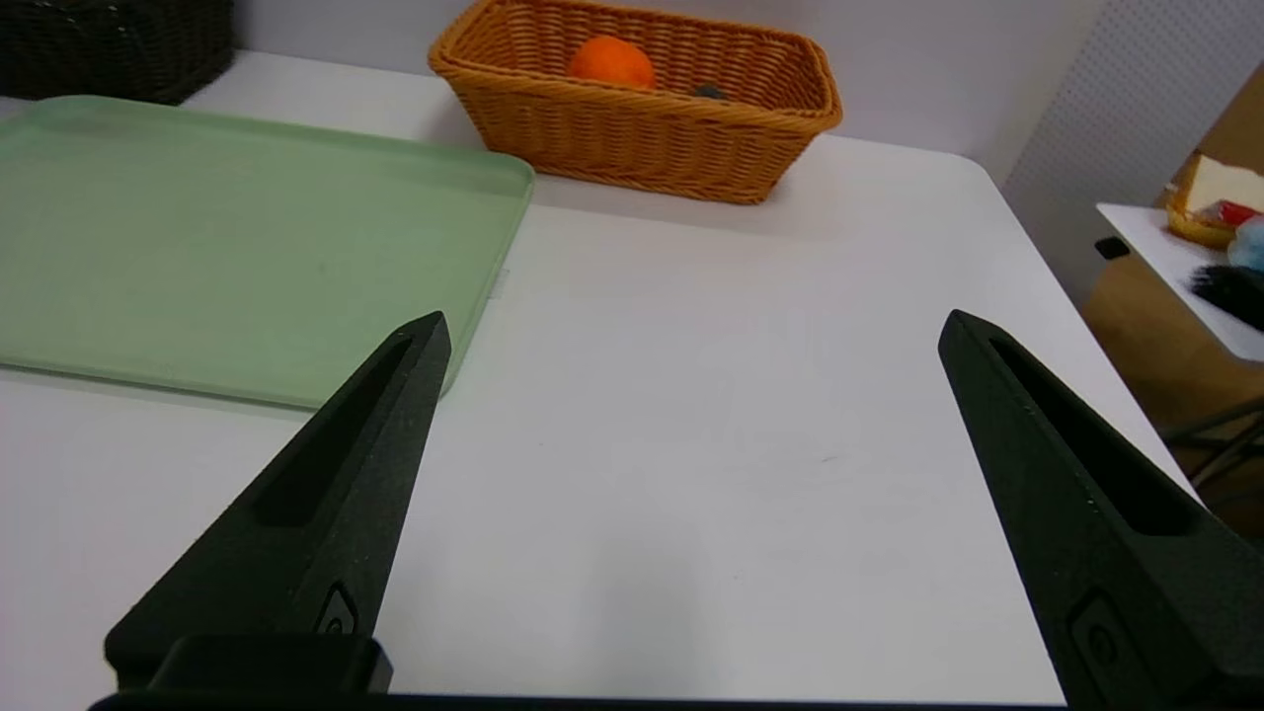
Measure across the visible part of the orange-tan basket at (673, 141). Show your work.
Real size ≈ 26.5 cm
Edges: (433, 68), (830, 128)
Apparent size = √((830 − 433)² + (128 − 68)²) = 402 px
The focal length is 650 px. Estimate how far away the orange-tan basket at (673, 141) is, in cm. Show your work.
Depth = focal length × real size / apparent size = 650 × 26.5 / 402 = 42.8 cm
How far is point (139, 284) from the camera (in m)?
0.361
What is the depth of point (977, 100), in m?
0.597
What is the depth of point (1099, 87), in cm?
121.1
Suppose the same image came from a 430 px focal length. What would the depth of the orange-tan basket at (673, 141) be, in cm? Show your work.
Depth = focal length × real size / apparent size = 430 × 26.5 / 402 = 28.3 cm
